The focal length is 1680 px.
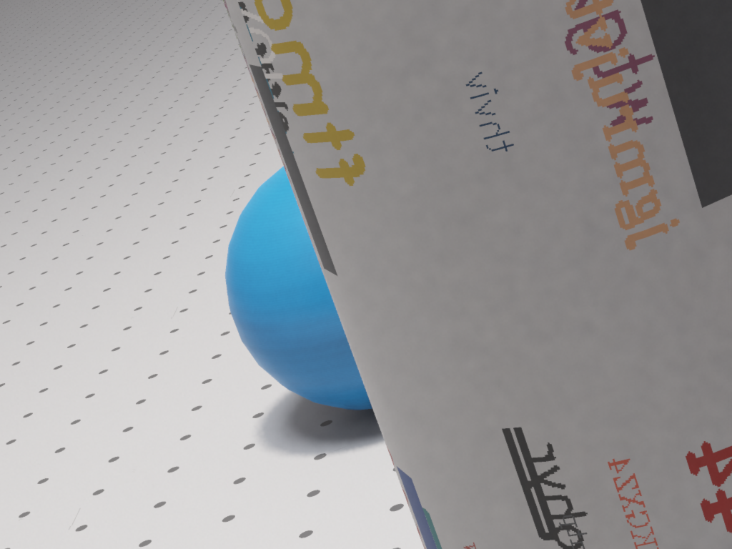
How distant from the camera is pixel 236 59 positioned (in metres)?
1.141

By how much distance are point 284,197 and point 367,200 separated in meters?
0.200

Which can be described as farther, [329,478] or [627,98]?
[329,478]

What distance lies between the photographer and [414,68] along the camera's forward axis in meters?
0.190

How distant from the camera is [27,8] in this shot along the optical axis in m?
2.399

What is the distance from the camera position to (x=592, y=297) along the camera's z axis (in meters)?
0.194

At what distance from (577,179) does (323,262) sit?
0.144 ft

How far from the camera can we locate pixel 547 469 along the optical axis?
0.670ft

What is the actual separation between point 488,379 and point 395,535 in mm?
157

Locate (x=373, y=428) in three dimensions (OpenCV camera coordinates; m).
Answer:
(0.002, 0.038, 0.416)

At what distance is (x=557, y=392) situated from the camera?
200 mm

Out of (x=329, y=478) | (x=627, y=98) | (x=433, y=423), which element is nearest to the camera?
(x=627, y=98)

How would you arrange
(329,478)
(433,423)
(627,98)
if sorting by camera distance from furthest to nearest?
1. (329,478)
2. (433,423)
3. (627,98)

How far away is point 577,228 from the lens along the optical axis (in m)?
0.192

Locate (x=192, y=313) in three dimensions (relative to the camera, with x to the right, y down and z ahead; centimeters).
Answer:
(-5.9, 1.3, 57.3)

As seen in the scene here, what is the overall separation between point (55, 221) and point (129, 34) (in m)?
0.767

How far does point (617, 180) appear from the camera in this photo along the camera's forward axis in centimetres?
19.0

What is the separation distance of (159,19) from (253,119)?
725 mm

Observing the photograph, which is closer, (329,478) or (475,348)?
(475,348)

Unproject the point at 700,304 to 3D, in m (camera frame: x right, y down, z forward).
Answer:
(0.039, 0.004, 0.195)

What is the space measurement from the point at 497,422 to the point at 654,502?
21mm

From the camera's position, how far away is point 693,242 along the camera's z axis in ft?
0.633
